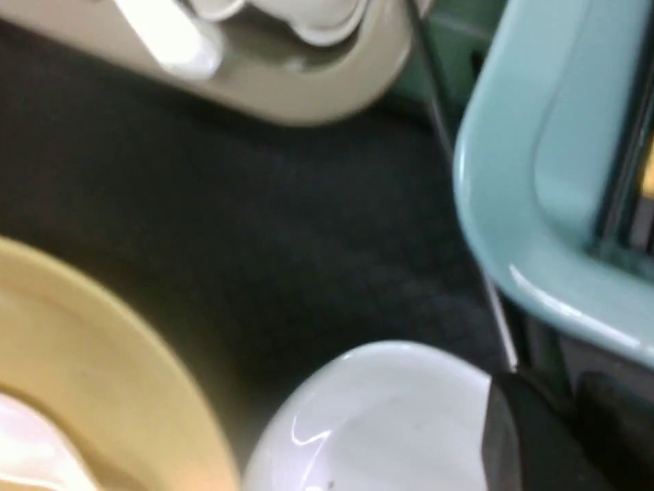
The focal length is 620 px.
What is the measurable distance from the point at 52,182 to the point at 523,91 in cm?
21.0

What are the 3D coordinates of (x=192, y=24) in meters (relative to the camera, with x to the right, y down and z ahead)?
(-0.040, -0.065, 0.184)

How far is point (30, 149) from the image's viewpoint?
11.12 inches

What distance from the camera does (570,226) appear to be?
229mm

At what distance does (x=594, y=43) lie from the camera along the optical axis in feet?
0.74

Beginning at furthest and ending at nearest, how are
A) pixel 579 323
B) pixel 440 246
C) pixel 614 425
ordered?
pixel 440 246 > pixel 579 323 > pixel 614 425

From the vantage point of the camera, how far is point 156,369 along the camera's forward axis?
0.23m

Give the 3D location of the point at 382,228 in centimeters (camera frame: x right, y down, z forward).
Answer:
(2.3, -0.7, 26.1)

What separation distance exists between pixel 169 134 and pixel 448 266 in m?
0.13

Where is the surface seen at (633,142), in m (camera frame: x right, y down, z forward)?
(0.111, -0.037, 0.225)

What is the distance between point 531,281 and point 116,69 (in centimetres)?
20.0

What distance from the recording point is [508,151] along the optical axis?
177 mm

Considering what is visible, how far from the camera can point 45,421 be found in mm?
284

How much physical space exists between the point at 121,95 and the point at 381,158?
117mm

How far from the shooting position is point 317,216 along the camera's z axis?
10.43 inches

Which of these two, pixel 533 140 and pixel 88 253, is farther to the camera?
pixel 88 253

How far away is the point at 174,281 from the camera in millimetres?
280

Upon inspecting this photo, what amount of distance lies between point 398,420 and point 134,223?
0.474 feet

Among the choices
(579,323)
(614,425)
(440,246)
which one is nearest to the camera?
(614,425)

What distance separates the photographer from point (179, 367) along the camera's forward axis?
22.1 centimetres

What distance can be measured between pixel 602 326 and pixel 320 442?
0.459 feet

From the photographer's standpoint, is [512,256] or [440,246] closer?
[512,256]

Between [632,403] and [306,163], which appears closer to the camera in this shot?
[632,403]
